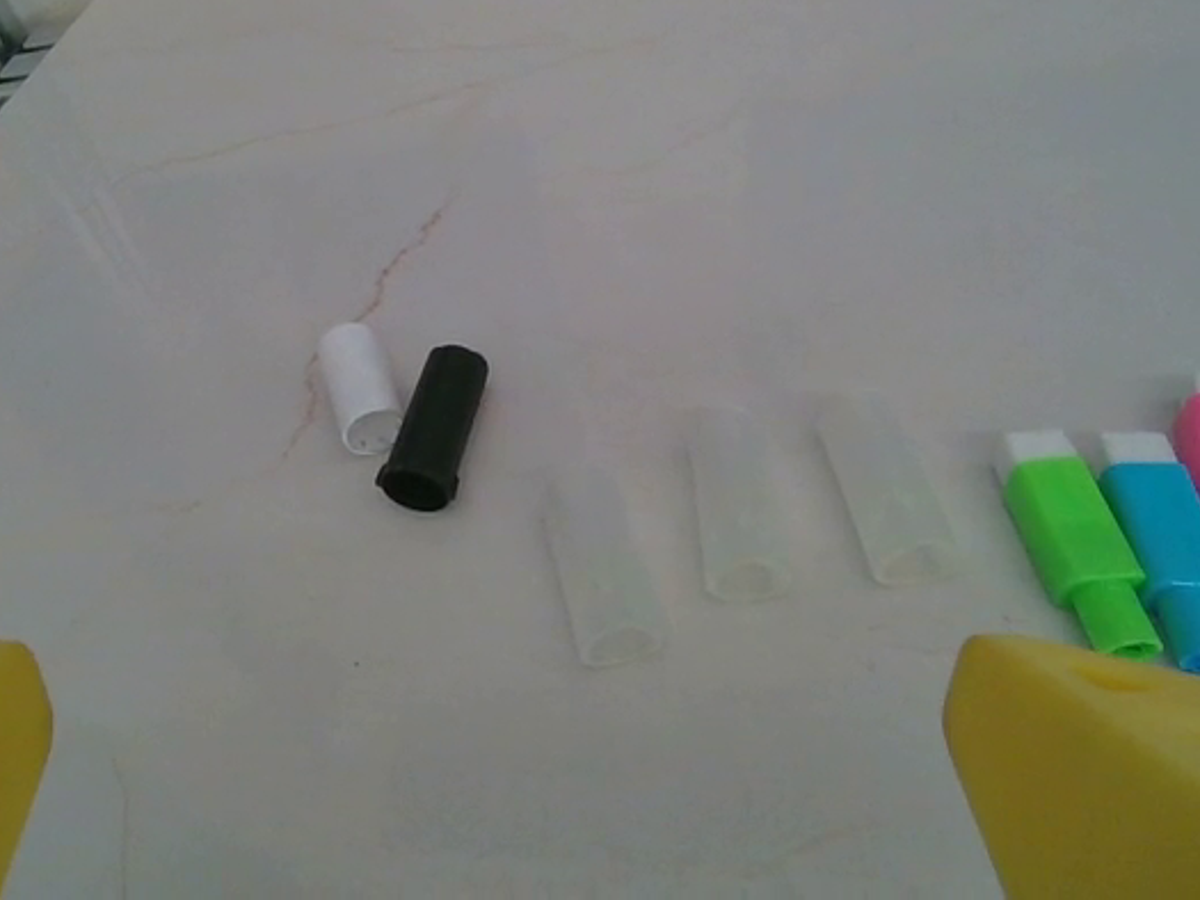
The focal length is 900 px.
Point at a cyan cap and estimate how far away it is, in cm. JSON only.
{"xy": [1153, 547], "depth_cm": 14.8}
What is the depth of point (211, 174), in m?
0.308
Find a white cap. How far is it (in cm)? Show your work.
Position in the image: (355, 384)
Edge pixels: (339, 324), (381, 450)
Size in pixels = sqrt((381 - 339)^2 + (450 - 324)^2) = 133 px
Actual size ≈ 3.3 cm
Depth = focal length * actual size / size in pixels = 900 * 3.3 / 133 = 22.3 cm
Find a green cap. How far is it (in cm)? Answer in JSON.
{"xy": [1073, 547], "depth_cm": 15.0}
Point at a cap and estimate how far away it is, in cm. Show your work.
Position in the image: (728, 501)
Edge pixels: (695, 508), (773, 499)
Size in pixels = sqrt((773 - 695)^2 + (508 - 499)^2) = 79 px
Actual size ≈ 1.5 cm
Depth = focal length * actual size / size in pixels = 900 * 1.5 / 79 = 17.1 cm
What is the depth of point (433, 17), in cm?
35.8
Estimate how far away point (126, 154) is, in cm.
33.1
